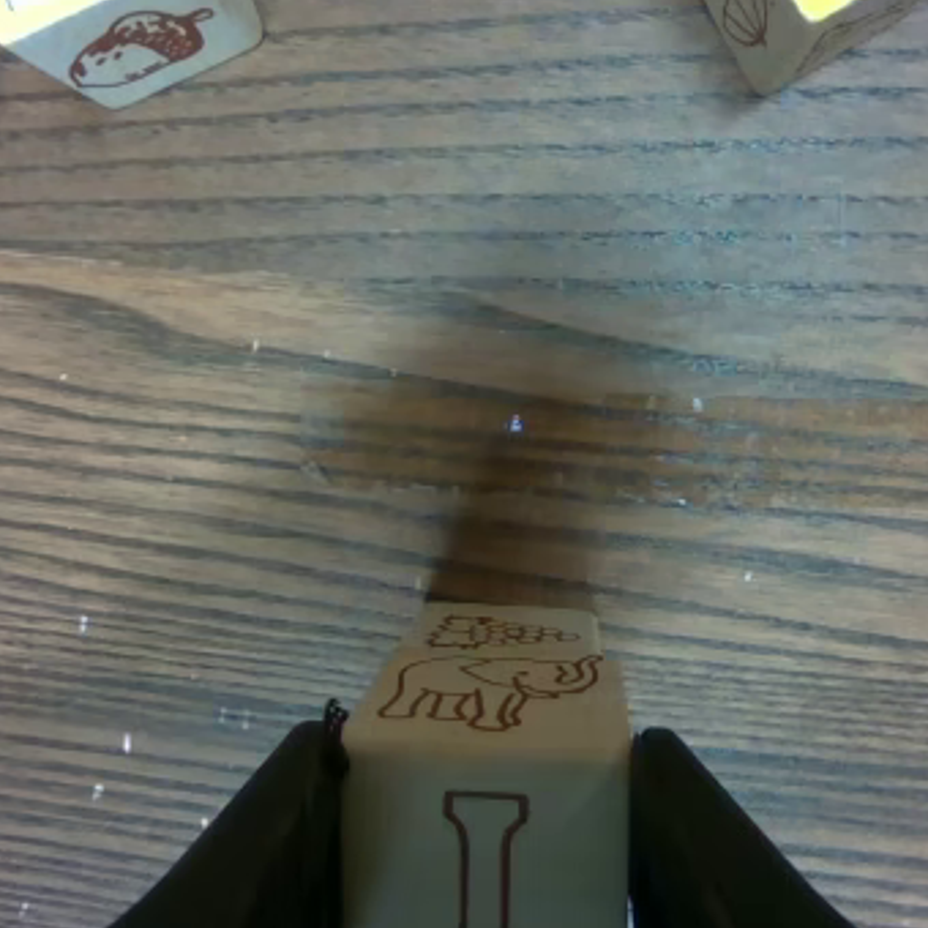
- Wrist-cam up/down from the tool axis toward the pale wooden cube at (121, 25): Up.
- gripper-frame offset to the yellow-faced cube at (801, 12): Right by 37 millimeters, up by 75 millimeters and forward by 53 millimeters.
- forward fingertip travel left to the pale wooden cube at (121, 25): 67 millimeters.
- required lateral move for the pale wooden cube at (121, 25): Left.
